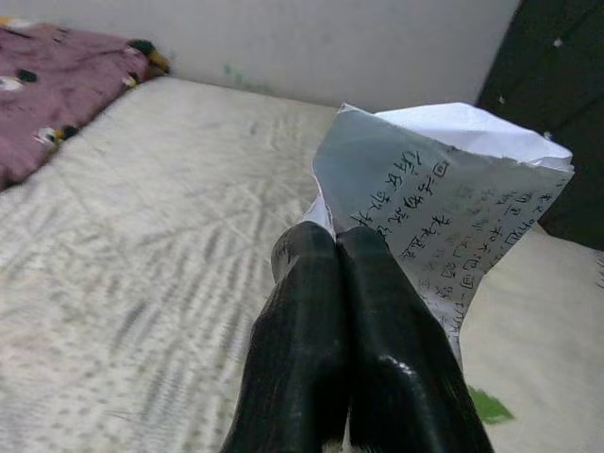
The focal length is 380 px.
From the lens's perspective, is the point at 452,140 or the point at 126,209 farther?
the point at 126,209

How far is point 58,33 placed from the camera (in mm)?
1147

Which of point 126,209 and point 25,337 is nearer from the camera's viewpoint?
point 25,337

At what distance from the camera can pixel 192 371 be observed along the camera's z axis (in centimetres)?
46.5

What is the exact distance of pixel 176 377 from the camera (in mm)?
455

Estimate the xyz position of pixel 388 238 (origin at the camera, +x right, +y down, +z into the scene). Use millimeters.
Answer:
(28, 5, 122)

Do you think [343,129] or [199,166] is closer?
[343,129]

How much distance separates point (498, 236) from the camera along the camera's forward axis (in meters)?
0.124

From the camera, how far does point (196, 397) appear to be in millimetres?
441

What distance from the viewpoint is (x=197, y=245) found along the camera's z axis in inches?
25.19

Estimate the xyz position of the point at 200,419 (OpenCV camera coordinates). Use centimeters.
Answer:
(-11.1, 21.7, 42.3)

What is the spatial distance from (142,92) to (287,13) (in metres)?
0.478

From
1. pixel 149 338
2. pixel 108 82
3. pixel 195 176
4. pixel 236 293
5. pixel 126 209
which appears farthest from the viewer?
pixel 108 82

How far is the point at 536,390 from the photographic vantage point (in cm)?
35.6

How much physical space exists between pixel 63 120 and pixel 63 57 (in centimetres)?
35.2

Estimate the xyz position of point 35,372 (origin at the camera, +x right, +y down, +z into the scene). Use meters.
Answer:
(-0.301, 0.170, 0.437)

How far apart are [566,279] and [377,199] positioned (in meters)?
0.490

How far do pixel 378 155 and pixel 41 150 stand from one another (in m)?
0.856

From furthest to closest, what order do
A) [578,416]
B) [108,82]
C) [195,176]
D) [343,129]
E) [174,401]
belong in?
[108,82] → [195,176] → [174,401] → [578,416] → [343,129]

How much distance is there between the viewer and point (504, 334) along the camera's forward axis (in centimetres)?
41.2

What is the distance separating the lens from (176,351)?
483 mm

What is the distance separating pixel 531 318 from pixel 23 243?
704mm

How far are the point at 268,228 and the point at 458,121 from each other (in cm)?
59.9
